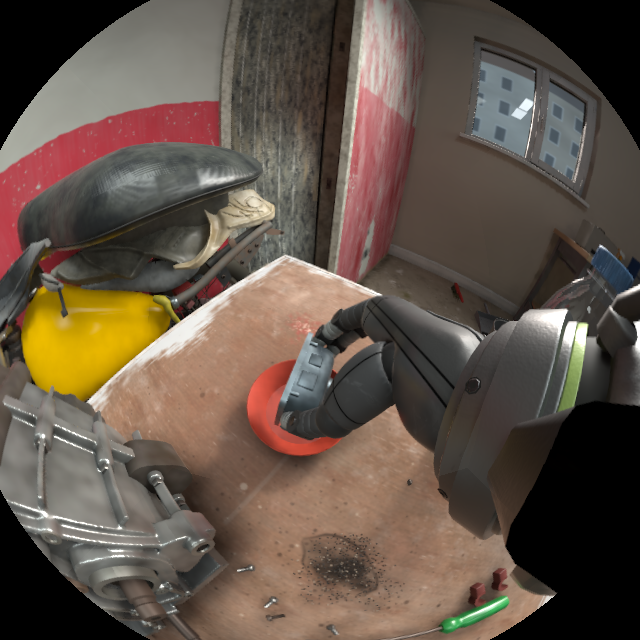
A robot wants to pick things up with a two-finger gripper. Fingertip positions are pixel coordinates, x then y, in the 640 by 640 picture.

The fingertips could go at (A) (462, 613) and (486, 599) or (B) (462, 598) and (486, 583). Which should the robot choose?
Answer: B

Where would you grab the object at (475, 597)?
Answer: [[461, 600], [486, 586]]

